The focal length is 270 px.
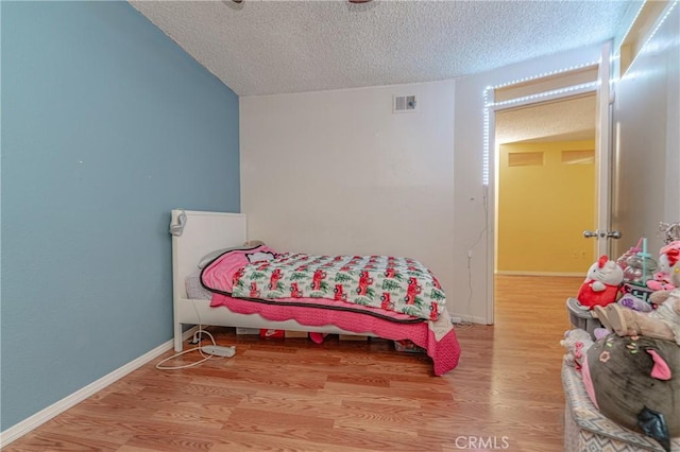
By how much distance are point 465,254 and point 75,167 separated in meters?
2.99

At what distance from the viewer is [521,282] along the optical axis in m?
4.14

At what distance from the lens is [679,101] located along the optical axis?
3.80 ft

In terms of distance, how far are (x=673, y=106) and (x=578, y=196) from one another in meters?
4.10

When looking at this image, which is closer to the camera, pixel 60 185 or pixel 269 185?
pixel 60 185

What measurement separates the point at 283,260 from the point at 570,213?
4.91 meters

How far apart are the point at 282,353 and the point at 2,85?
205 centimetres

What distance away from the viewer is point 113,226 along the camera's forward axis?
164 centimetres

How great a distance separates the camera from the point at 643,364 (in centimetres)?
72

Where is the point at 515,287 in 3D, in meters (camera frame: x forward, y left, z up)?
(3.91, -2.58, -0.90)

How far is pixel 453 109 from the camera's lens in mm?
2682

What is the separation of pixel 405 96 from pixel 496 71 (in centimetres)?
84

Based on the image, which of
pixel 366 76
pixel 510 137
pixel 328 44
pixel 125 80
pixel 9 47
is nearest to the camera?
pixel 9 47

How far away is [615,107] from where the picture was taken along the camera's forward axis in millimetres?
1880

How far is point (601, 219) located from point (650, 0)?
1.22 m

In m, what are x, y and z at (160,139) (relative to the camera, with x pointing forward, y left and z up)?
(2.00, 1.34, 0.65)

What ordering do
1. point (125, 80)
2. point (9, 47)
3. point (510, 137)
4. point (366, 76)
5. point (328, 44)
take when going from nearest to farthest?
point (9, 47)
point (125, 80)
point (328, 44)
point (366, 76)
point (510, 137)

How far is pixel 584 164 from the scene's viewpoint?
14.6 feet

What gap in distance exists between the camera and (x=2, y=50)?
117 cm

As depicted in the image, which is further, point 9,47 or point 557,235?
point 557,235

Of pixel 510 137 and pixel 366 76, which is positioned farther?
pixel 510 137

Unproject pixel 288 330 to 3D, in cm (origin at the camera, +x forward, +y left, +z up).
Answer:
(202, 39, -79)

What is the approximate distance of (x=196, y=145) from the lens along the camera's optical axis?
2.37 m
